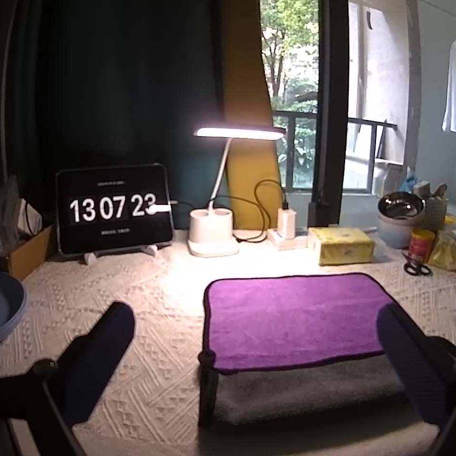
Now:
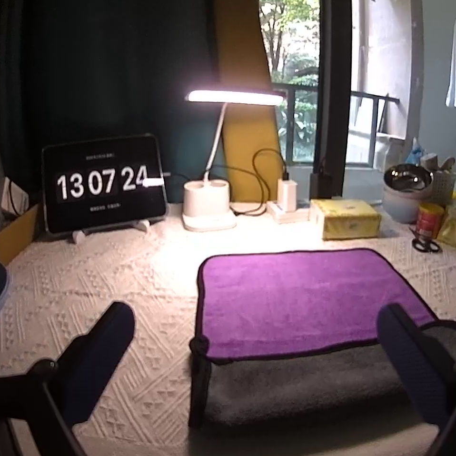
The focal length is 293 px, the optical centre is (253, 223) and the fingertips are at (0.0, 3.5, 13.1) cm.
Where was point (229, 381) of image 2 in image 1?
[234, 388]
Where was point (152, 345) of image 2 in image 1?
[164, 358]
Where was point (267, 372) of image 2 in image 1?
[268, 381]
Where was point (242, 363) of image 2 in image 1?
[246, 374]
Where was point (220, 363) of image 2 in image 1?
[226, 373]
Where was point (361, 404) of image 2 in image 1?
[352, 408]
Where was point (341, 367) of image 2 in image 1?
[334, 377]
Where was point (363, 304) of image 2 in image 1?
[356, 323]
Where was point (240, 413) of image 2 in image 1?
[244, 414]
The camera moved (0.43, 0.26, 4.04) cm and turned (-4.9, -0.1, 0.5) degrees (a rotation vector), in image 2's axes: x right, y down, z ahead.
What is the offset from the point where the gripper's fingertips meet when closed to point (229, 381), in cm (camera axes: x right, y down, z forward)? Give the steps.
Match in image 1: (234, 388)
Lens distortion: too large to triangulate
Depth ≈ 23.2 cm
Right of the camera ≈ -2.1 cm
Down from the camera ≈ 14.0 cm
Offset = (right, down, depth) - fingertips = (-2.1, 14.0, 23.2) - (0.0, 3.5, 13.1) = (-2.1, 10.5, 10.1) cm
Between the fingers? no
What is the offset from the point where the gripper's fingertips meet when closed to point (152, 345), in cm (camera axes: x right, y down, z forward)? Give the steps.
Match in image 1: (164, 358)
Lens distortion: large, but it mostly cancels out here
Corrected for the turn = (164, 358) rotated by (4.9, 0.1, -0.5) degrees = (169, 329)
Shift in x = 169 - 152 = 17 px
Pixels from centre = 169 - 253 = -84 px
Depth = (focal length * move right - pixels from centre * move ahead) / shift = (293 * 0.43 - (-84) * 4.04) / 17 = (125.99 - (-339.36)) / 17 = 465.35 / 17 = 27.4 cm
Right of the camera ≈ -10.5 cm
Down from the camera ≈ 12.8 cm
Offset = (right, down, depth) - fingertips = (-10.5, 12.8, 27.4) - (0.0, 3.5, 13.1) = (-10.5, 9.3, 14.3) cm
Between the fingers? no
